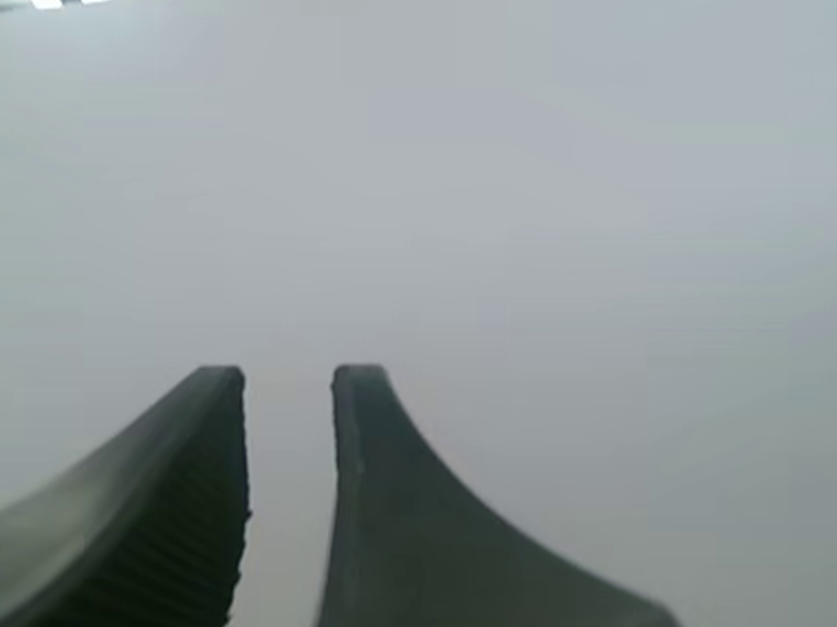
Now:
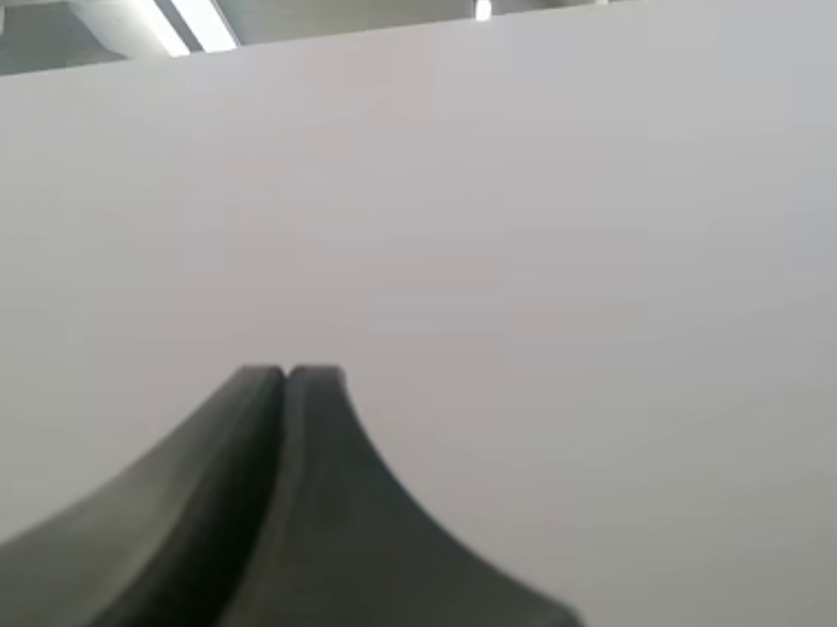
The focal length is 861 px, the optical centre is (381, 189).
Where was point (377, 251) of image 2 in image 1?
[307, 134]
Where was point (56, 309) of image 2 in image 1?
[25, 196]
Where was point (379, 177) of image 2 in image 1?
[309, 76]
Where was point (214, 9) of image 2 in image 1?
hidden
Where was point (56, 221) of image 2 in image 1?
[28, 125]
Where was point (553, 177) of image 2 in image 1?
[455, 69]
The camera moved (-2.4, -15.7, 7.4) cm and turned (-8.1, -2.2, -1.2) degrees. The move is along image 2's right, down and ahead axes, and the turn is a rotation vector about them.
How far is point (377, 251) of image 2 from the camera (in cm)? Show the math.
Same point in image 1: (307, 134)
Lens distortion: small
Without the rotation = (307, 134) rotated by (8.1, 2.2, 1.2) degrees = (342, 9)
Shift in y = 9 − 251 = -242 px
Pixels from centre = 9 − 189 = -180 px
Depth = (focal length × move down − pixels from centre × move ahead) ÷ shift = (861 × (-15.7) − (-180) × 7.4) ÷ (-242) = (-13517.7 − (-1332)) ÷ (-242) = -12185.7 ÷ (-242) = 50.4 cm
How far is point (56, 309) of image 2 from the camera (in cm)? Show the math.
Same point in image 1: (25, 196)
Lens distortion: small
Without the rotation = (25, 196) rotated by (8.1, 2.2, 1.2) degrees = (61, 67)
Shift in y = 67 − 309 = -242 px
Pixels from centre = 67 − 189 = -122 px
Depth = (focal length × move down − pixels from centre × move ahead) ÷ shift = (861 × (-15.7) − (-122) × 7.4) ÷ (-242) = (-13517.7 − (-902.8)) ÷ (-242) = -12614.9 ÷ (-242) = 52.1 cm
